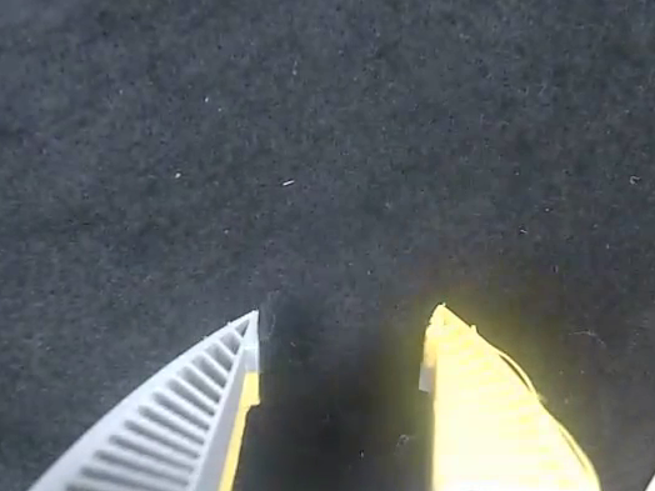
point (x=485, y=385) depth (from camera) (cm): 10.3
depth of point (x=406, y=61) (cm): 14.1
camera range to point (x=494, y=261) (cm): 15.2
